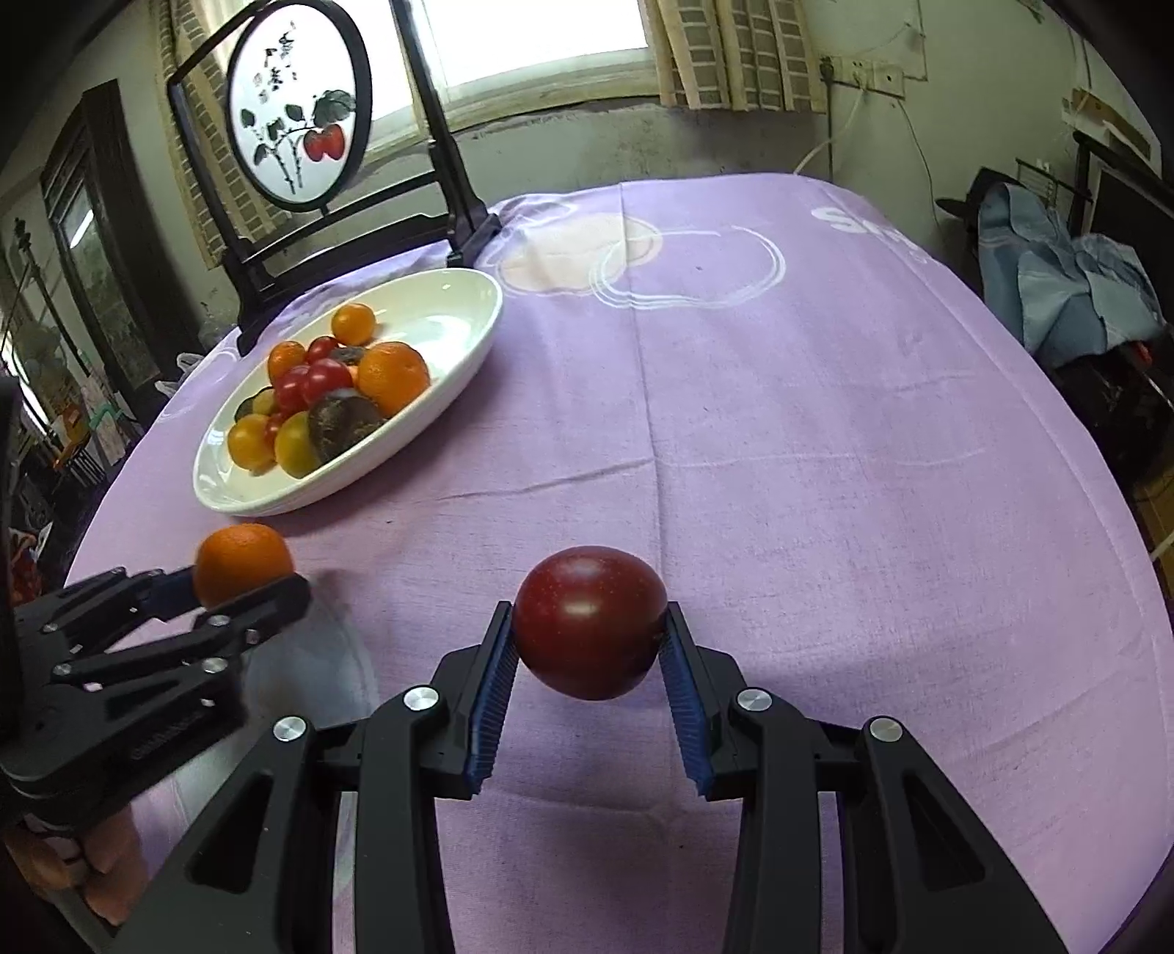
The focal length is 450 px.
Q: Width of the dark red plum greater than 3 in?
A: No.
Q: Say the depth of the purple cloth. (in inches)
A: Approx. 7.0 in.
